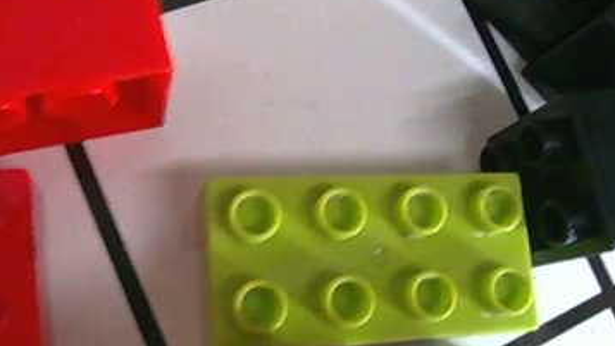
If I'm looking through this camera, how far away is the lime brick seen at x=323, y=260 in cm?
12 centimeters.

What would you say the width of the lime brick seen at x=323, y=260 is in cm?
3 centimeters.

Figure out the length of the lime brick seen at x=323, y=260. [cm]
6 centimeters.

